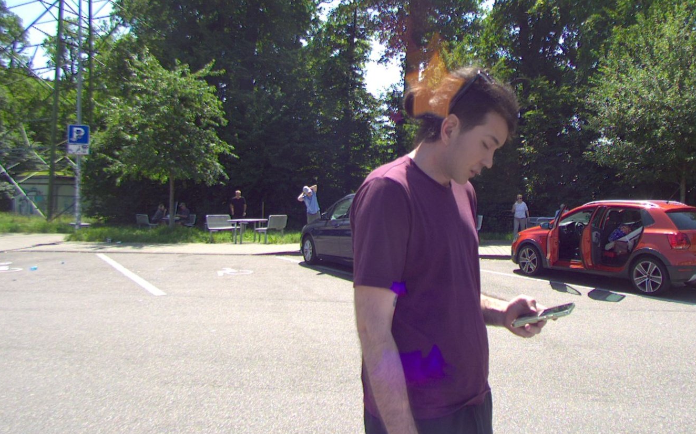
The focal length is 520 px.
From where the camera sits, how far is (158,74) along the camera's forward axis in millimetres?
18134

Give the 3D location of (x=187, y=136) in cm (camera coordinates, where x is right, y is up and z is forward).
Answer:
(-544, 271, 1843)

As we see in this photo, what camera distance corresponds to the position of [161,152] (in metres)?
18.1

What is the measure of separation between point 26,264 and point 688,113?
18.6 metres

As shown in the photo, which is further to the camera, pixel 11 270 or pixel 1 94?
pixel 1 94

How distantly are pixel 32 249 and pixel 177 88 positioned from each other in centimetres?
652

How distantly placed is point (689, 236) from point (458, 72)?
7.91 m

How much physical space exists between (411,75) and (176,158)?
18114 mm

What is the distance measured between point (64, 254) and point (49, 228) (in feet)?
28.5

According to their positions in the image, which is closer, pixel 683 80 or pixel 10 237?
pixel 683 80

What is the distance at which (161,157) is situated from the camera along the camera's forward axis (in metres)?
18.6

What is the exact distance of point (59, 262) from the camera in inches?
486

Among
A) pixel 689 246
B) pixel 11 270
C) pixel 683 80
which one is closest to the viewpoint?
pixel 689 246

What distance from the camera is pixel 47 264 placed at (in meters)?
11.9

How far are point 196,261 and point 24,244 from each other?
7.13 m

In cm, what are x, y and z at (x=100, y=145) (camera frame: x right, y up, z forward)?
(-1432, 404, 3171)

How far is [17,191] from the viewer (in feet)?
134

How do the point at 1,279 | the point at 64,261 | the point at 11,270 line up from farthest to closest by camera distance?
the point at 64,261
the point at 11,270
the point at 1,279

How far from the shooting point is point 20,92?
54086mm

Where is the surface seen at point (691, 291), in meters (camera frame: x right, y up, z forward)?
(5.52, -1.16, 7.98)

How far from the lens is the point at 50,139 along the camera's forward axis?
34.3 meters

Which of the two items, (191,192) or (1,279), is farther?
(191,192)

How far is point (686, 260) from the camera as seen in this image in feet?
24.6
